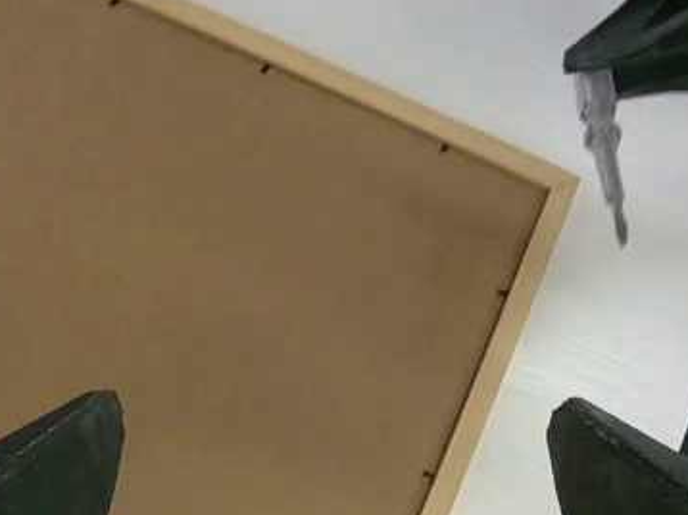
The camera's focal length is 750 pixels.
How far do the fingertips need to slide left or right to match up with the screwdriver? It's 4.1 inches to the right.
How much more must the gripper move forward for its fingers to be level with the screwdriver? Close to 7.1 inches.
